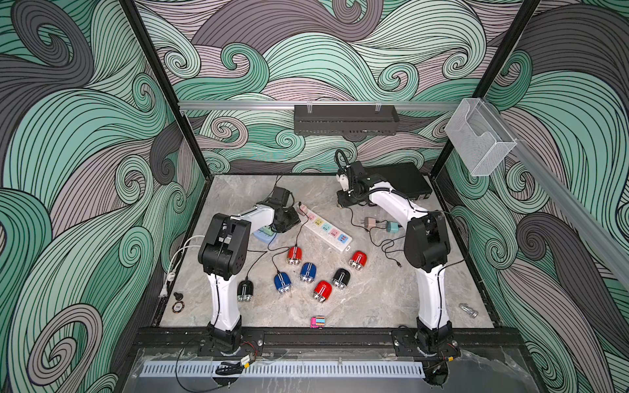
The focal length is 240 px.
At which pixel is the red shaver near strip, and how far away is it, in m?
(295, 253), 0.919 m
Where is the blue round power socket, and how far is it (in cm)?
(262, 236), 97.2 cm
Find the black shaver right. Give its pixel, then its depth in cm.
(341, 277), 86.0 cm
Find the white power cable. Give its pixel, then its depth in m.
(170, 276), 0.917 m
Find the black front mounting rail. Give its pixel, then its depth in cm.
(334, 342), 76.2 cm
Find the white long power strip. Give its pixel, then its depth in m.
(322, 230), 0.990 m
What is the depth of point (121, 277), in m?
0.713
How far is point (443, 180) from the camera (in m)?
1.203
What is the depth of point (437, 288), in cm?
60.3
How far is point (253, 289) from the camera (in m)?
0.856
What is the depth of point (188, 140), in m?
1.081
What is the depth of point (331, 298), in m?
0.838
